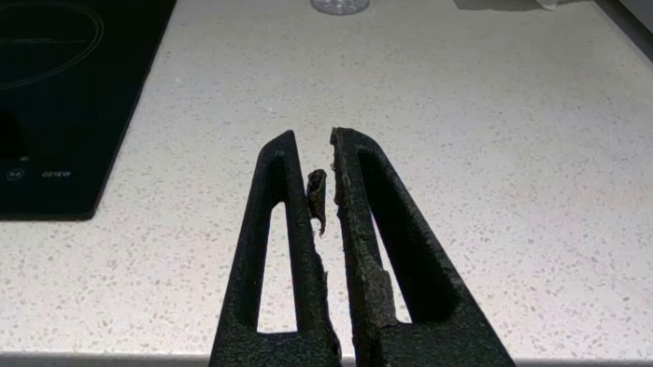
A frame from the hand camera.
Operator: How far do you reckon pixel (414,141) is from pixel (188,30), in mm? Return JSON.
Robot: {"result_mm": 269}
Operator: Relative to the camera, is pixel (605,34) farther off than pixel (414,141)? Return JSON.
Robot: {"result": true}
Operator: How much distance separates the camera from pixel (504,109), in mm? Return JSON.
Robot: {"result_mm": 482}
Operator: From where the camera stands, is pixel (606,160) or pixel (188,30) closer? Return JSON.
Robot: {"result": "pixel (606,160)"}
Operator: Pixel (247,160) is how far from the camera, in mm? Return JSON.
Robot: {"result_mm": 424}
Operator: Pixel (367,62) is how far from the camera, in mm? Return JSON.
Robot: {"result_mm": 537}
Operator: Checking: how far is pixel (605,34) from pixel (504,109), in mm? Return JSON.
Robot: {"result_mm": 180}
Operator: How distant is pixel (367,62) from pixel (606,160), in mm? Return JSON.
Robot: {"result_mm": 211}
